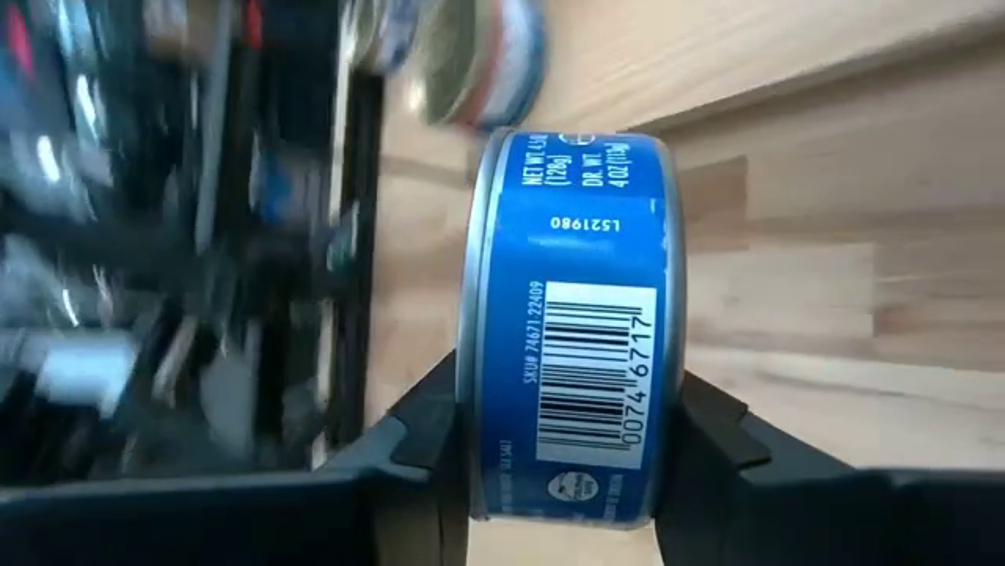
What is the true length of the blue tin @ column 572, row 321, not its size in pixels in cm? 6.9 cm
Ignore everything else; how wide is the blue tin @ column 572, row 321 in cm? 3.4 cm
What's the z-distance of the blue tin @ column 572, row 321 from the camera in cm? 7.7 cm
